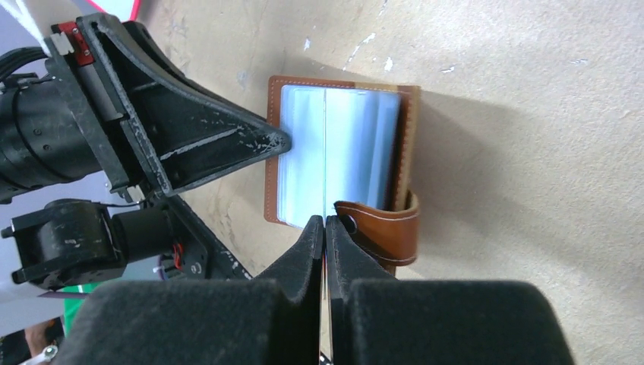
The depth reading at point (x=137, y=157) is 18.7 centimetres.
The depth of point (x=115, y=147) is 17.7 centimetres.
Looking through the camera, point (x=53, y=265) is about 30.6 centimetres away.
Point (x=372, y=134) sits 15.5 centimetres from the camera.
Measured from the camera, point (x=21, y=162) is 17.8 centimetres away.
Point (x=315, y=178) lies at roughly 17.6 centimetres from the camera.
